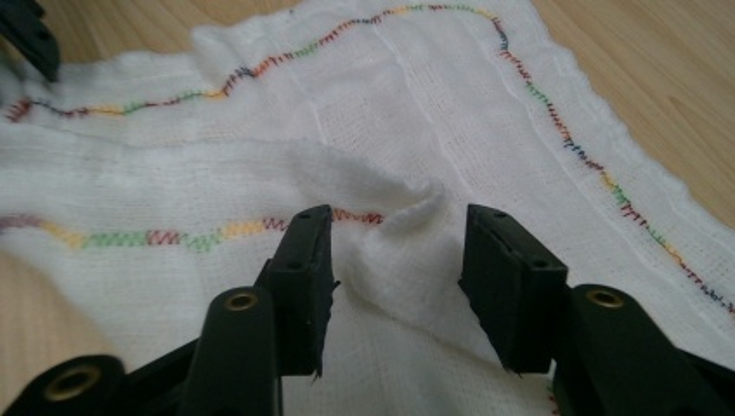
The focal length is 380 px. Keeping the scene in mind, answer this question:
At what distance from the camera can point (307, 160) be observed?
13.4 centimetres

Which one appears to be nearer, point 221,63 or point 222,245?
point 222,245

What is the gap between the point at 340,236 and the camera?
0.380 feet

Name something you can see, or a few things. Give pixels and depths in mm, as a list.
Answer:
- cloth (390, 111): 159 mm

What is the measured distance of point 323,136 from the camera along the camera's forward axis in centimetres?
14.9

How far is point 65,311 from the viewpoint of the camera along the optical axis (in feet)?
0.368

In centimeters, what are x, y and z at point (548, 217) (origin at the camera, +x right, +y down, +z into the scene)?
(7.1, 0.3, 14.5)

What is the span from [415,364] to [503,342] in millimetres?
30

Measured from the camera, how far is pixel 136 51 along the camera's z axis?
0.521 feet

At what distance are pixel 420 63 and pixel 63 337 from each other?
16.8 centimetres

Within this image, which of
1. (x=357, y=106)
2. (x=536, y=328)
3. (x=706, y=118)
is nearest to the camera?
(x=536, y=328)

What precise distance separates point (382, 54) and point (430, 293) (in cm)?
11.9

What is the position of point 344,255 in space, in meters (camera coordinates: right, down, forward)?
(-0.006, 0.014, 0.109)

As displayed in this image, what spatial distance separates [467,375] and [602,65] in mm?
175

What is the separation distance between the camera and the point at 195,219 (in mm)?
127

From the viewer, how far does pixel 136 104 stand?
14.7cm

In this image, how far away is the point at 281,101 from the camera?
0.508 feet

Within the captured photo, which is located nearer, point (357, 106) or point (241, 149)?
point (241, 149)
